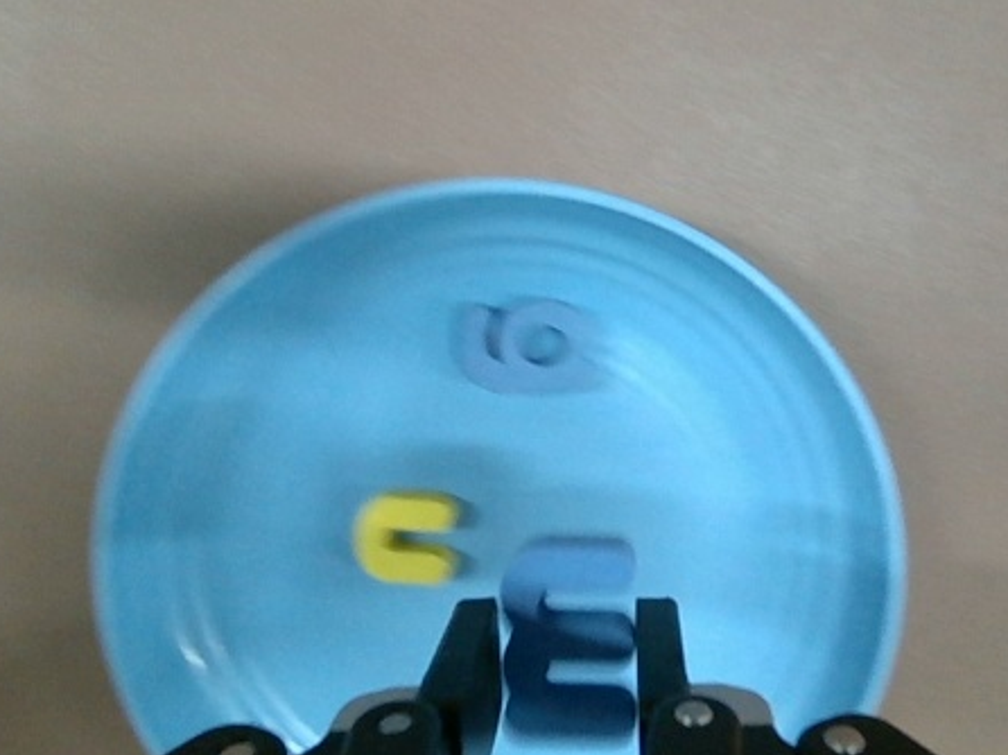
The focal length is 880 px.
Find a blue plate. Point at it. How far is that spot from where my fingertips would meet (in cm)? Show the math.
Where the fingertips would meet: pixel (566, 643), depth ≈ 16.4 cm
Blue plate: pixel (541, 353), depth ≈ 22.4 cm
Forward = object depth - fingertip depth = 22.4 - 16.4 = 6.0 cm
Right of the fingertips ≈ -1.0 cm
Down from the fingertips ≈ -5.2 cm
Distance = √(forward² + right² + down²) = √(6.0² + (-1.0)² + (-5.2)²) = 8.0 cm
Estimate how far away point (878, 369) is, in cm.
23.3
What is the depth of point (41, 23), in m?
0.215
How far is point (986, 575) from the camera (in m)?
0.241
